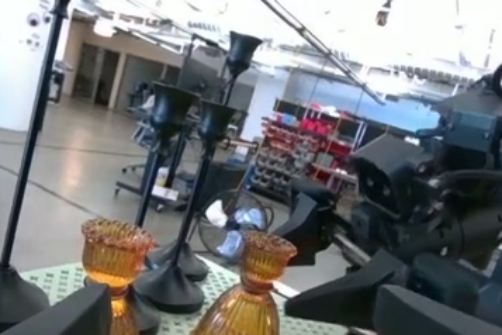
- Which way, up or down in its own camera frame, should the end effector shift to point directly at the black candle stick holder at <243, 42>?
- up
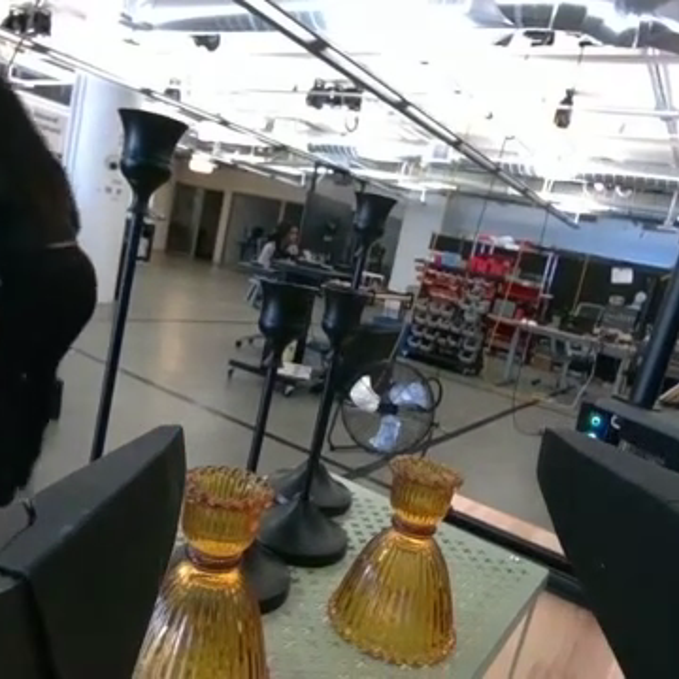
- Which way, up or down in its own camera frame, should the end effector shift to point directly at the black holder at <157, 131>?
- up
